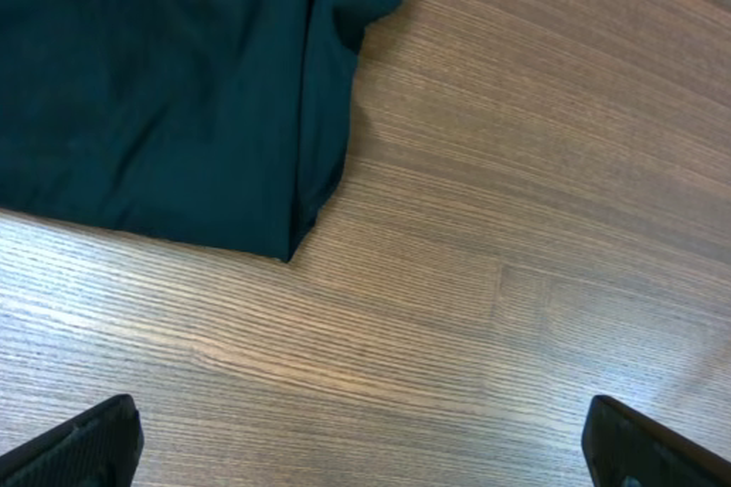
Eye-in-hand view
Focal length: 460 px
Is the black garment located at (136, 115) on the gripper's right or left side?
Left
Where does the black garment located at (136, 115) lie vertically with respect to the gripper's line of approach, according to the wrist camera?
0.038 m up
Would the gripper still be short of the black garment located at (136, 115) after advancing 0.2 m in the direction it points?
Nope
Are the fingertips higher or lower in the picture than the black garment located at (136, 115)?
Lower
